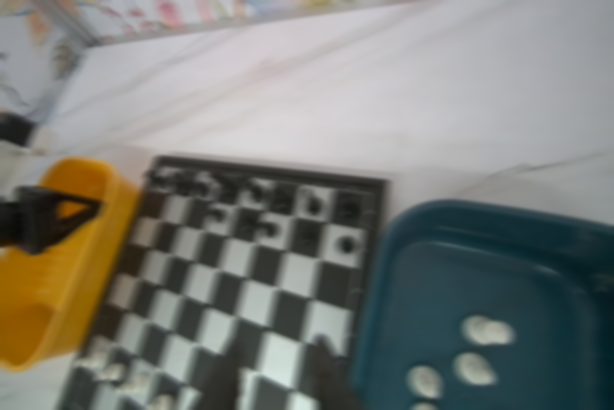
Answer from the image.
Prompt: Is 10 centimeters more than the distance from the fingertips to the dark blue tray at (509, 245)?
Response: No.

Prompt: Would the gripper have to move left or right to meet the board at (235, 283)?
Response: Left.

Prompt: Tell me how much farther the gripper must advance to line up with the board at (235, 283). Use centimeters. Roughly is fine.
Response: 14 centimeters.

